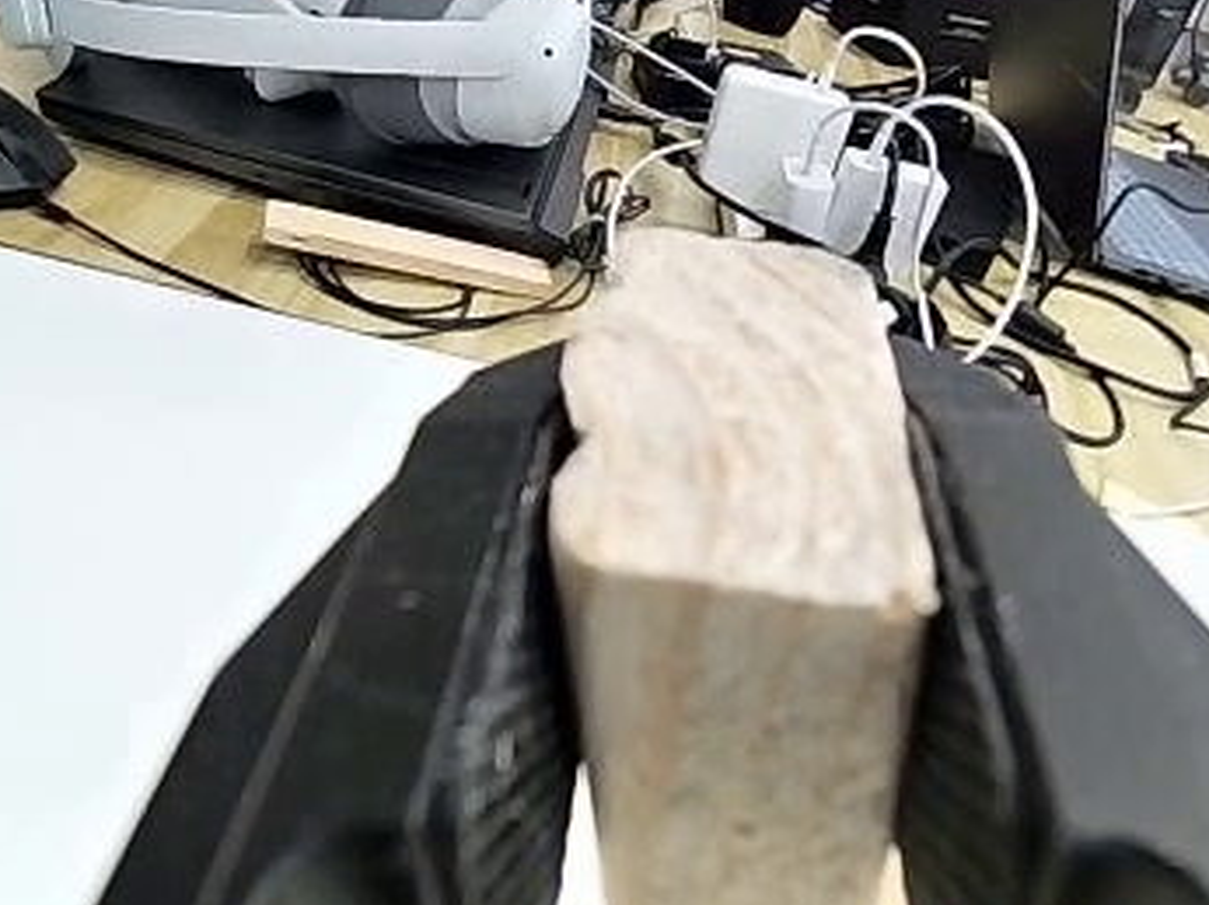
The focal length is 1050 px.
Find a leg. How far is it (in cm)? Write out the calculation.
Location: (735, 623)
Endpoints: (578, 690), (913, 690)
Span in the image = 913 - 578 = 335 px
Real span: about 2.1 cm
Depth = focal length * real span / span in the image = 1050 * 2.1 / 335 = 6.6 cm
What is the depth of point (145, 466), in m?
0.366
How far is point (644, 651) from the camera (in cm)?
6.5
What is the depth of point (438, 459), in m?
0.068
